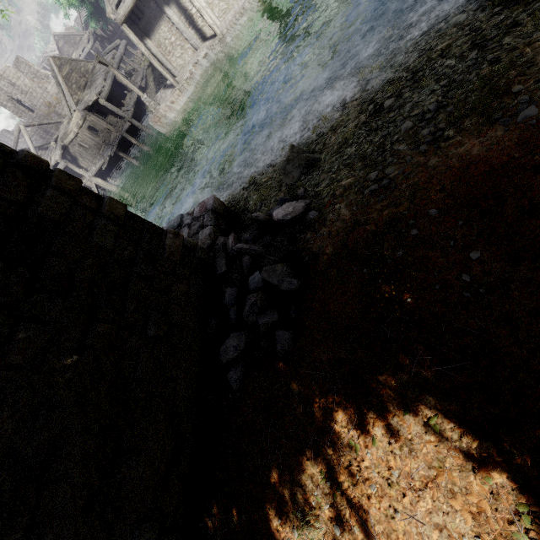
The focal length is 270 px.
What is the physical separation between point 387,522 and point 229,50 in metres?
25.0

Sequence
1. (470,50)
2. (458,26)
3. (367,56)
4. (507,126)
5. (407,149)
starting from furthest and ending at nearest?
1. (367,56)
2. (458,26)
3. (470,50)
4. (407,149)
5. (507,126)

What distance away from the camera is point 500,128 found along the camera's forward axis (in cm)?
388

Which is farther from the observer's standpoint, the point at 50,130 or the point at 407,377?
the point at 50,130

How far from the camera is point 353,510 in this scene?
3105mm

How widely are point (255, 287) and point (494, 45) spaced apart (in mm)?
6214

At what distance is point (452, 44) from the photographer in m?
5.91

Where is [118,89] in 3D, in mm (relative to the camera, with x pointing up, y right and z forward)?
(19171, -16118, 28734)

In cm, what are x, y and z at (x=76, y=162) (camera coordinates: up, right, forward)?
(1134, -2041, 2845)

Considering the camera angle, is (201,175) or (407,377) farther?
(201,175)

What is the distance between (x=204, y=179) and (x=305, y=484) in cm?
1390

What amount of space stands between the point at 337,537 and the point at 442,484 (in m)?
1.40

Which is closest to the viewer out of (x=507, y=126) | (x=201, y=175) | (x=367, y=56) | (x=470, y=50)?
(x=507, y=126)

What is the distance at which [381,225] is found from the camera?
4441 millimetres

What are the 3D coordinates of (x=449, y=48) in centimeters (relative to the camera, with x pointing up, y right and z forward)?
(485, 392, 591)

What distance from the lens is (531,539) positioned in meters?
2.25

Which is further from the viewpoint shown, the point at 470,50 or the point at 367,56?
the point at 367,56

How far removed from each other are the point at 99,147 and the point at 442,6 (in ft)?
98.4

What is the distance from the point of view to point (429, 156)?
4555mm

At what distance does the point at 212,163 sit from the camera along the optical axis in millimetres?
14680

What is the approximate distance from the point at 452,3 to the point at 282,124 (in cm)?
579

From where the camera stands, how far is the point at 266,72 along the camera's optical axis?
14633 millimetres

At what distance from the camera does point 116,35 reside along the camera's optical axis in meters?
43.4
